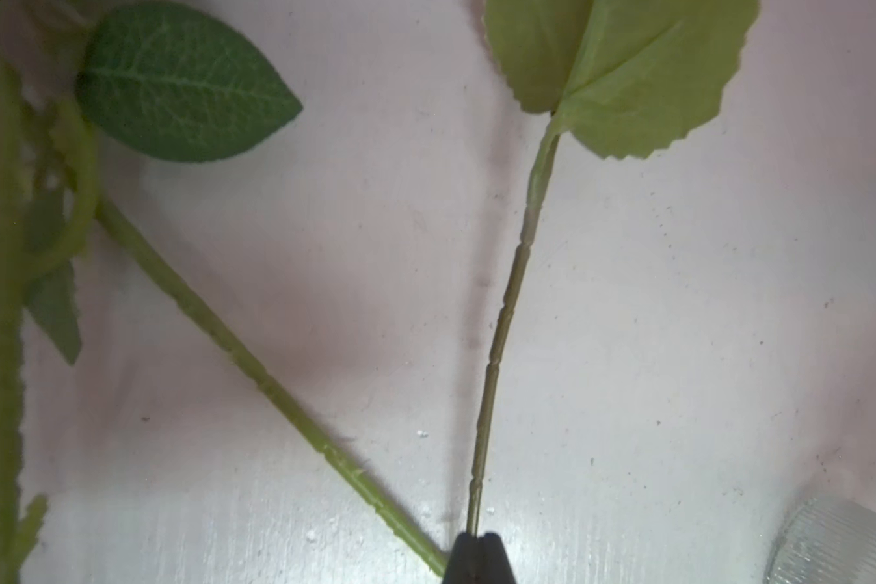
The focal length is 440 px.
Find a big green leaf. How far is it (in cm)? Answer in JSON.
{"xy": [179, 87], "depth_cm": 9.5}
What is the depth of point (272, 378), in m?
0.122
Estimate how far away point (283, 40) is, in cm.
11.8
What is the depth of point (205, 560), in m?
0.119
